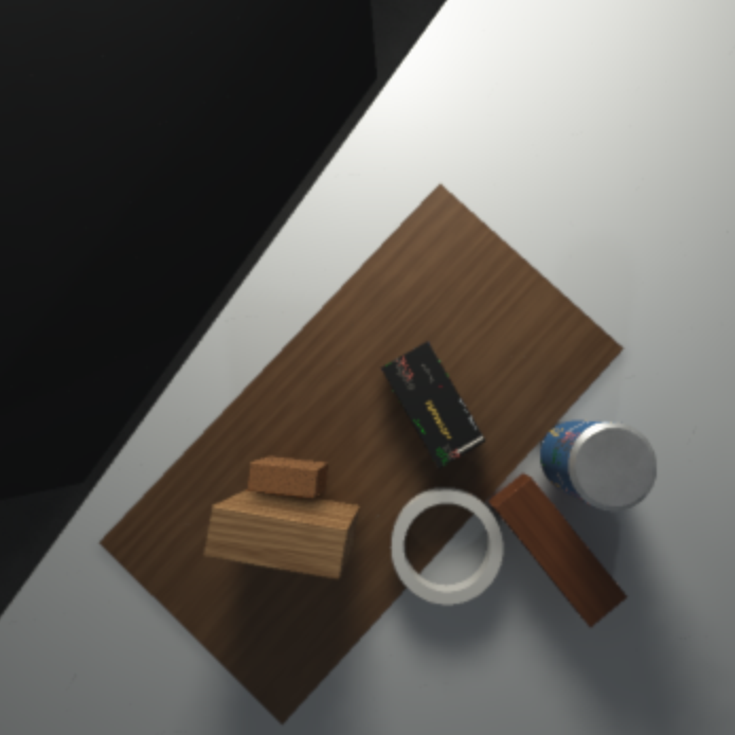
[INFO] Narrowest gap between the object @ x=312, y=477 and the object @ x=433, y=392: 8.4 centimeters
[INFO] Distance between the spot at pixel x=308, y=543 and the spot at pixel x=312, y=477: 6.7 centimeters
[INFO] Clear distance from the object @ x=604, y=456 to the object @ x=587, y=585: 1.3 centimeters
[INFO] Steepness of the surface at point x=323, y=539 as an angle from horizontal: 1°
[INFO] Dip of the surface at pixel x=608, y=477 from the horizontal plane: 0°
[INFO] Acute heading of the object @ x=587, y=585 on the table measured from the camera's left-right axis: 52°
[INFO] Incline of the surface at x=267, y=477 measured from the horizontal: 1°
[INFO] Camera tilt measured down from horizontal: 85°
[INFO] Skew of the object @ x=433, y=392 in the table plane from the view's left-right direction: 60°
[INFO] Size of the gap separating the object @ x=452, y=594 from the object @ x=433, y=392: 2.0 centimeters
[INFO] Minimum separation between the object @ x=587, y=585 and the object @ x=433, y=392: 4.7 centimeters
